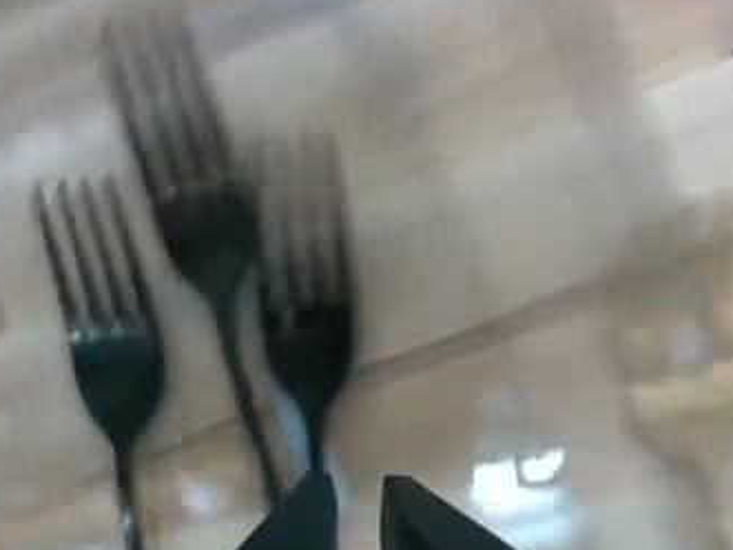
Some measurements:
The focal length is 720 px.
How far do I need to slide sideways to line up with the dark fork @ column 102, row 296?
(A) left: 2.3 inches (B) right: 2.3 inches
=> (A) left: 2.3 inches
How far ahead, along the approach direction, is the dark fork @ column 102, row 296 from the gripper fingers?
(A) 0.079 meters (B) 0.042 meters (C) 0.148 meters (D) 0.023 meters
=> (A) 0.079 meters
